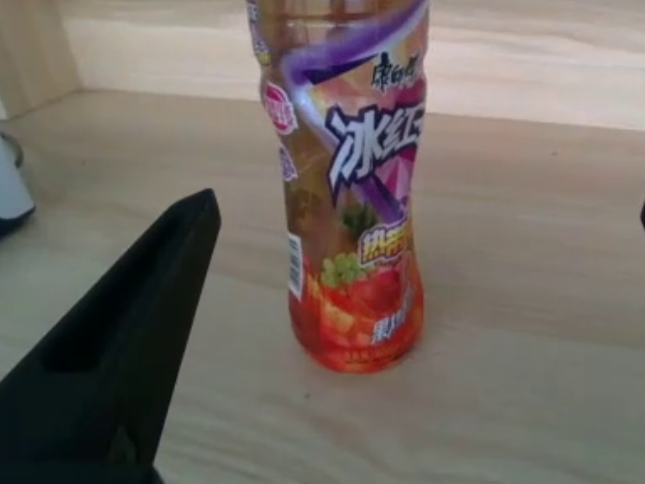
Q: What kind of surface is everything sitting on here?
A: Things are sitting on a pale wooden surface with a visible grain.
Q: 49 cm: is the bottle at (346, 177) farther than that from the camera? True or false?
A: false
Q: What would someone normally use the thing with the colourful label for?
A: It is normally used for holding a drink.
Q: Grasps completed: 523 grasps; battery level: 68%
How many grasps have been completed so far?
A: So far, 523 grasps have been completed.
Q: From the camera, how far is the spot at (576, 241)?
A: 32.6 cm
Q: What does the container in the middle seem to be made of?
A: It seems to be made of clear plastic with a printed label around it.
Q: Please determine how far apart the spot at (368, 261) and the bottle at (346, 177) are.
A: 4.1 cm
